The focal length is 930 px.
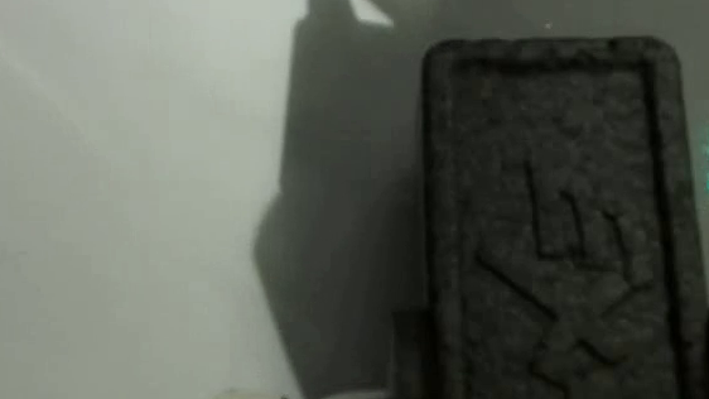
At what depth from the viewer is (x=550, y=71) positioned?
0.169m

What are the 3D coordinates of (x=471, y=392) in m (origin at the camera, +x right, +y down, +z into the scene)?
(0.019, 0.031, 0.147)

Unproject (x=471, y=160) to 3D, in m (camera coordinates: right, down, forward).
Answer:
(0.021, -0.007, 0.162)

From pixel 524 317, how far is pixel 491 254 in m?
0.012

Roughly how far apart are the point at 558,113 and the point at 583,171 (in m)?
0.012

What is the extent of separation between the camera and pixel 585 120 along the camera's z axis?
6.51 inches

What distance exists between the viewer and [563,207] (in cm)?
15.9

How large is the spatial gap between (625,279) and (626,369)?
16mm

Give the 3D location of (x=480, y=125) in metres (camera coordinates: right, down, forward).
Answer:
(0.022, -0.013, 0.165)

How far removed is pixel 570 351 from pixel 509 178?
1.26 inches

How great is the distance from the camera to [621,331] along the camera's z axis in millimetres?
150

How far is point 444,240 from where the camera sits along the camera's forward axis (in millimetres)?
156

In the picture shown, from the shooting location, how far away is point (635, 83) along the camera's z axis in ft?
0.552

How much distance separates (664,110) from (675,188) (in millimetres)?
15

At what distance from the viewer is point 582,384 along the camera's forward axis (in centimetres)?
14.7

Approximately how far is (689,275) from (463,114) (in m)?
0.048

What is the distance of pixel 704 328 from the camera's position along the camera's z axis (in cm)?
15.0

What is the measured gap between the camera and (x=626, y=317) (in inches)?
5.96
